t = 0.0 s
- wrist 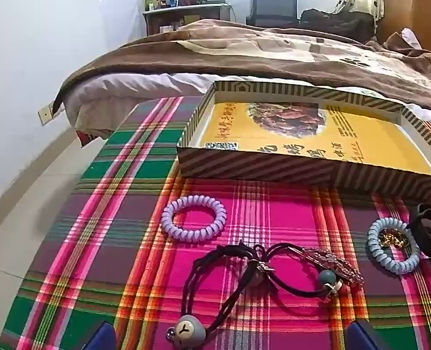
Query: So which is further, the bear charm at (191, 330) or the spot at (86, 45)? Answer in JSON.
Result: {"value": "spot at (86, 45)"}
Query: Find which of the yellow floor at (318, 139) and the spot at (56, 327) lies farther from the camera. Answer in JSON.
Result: {"value": "yellow floor at (318, 139)"}
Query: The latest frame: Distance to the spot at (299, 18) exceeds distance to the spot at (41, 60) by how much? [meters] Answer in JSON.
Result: {"value_m": 1.14}
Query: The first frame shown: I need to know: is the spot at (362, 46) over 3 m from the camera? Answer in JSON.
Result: {"value": false}
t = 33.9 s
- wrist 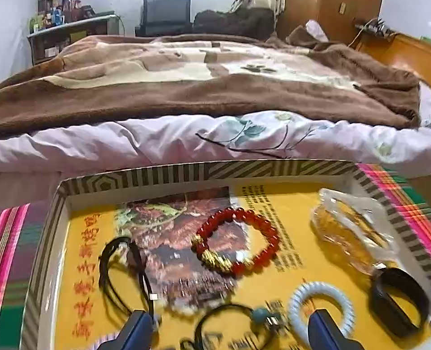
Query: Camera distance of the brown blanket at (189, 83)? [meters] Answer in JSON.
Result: {"value_m": 0.77}
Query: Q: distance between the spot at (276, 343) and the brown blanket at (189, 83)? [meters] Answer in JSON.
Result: {"value_m": 0.73}
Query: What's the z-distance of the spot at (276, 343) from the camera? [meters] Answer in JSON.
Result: {"value_m": 0.16}
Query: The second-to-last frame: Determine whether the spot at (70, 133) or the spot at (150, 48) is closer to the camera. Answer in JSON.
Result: {"value": "spot at (150, 48)"}
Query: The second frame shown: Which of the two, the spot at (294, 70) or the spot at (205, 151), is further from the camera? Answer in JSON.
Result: {"value": "spot at (294, 70)"}
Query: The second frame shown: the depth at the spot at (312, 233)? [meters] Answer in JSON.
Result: {"value_m": 0.25}
